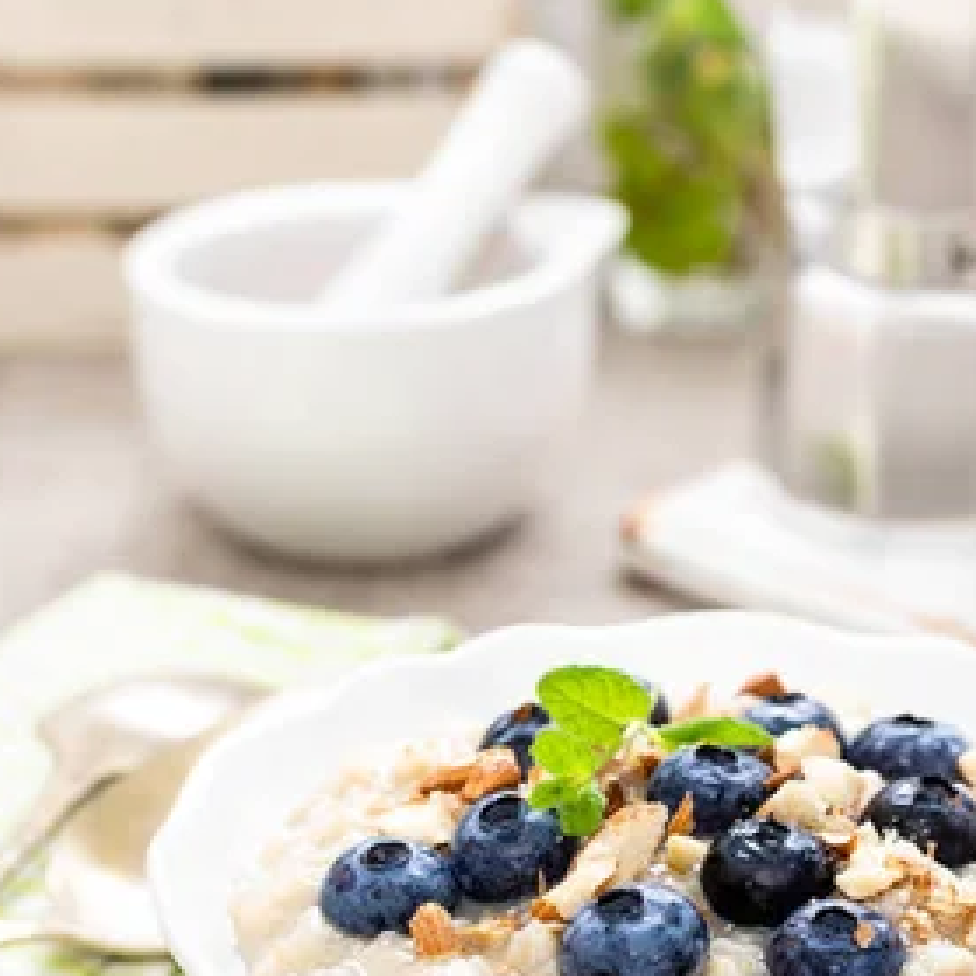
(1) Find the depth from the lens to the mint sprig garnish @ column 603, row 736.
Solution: about 28.7 inches
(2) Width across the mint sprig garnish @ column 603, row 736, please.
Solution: about 1.5 inches
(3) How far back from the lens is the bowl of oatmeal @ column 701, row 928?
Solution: about 27.2 inches
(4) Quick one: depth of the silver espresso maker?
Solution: about 37.1 inches
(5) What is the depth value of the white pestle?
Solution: about 39.7 inches
